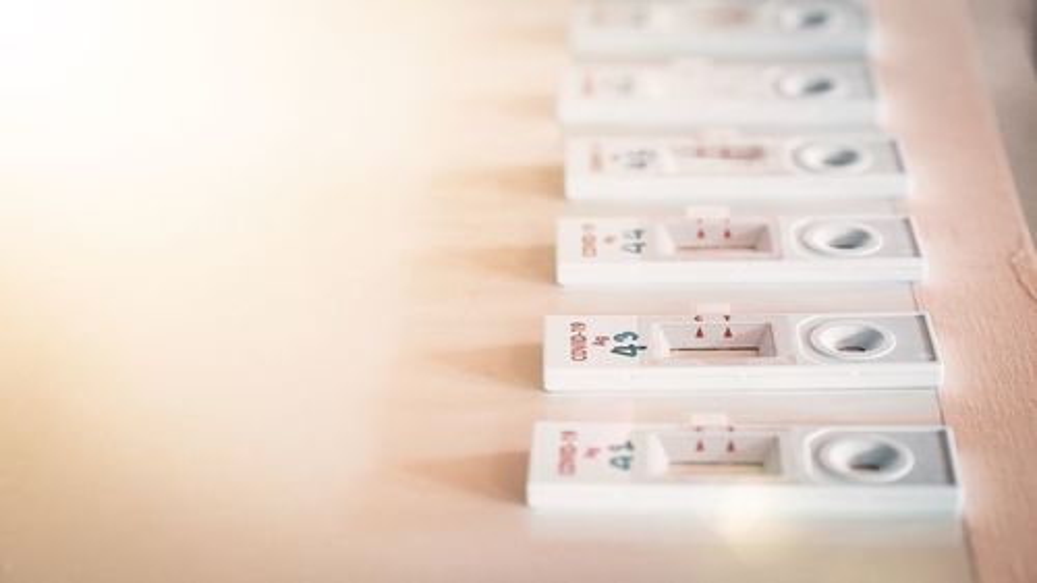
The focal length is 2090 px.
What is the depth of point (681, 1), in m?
0.491
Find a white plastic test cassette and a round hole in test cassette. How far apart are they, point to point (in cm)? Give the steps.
White plastic test cassette: at (747, 467), depth ≈ 35.3 cm
Round hole in test cassette: at (863, 457), depth ≈ 35.0 cm
Difference across the image ≈ 1.9 cm
Depth difference = 35.3 − 35.0 = 0.3 cm
Distance = √(difference across the image² + depth difference²) = √(1.9² + 0.3²) = 1.9 cm
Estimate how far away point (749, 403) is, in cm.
36.3
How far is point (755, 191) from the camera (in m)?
0.417
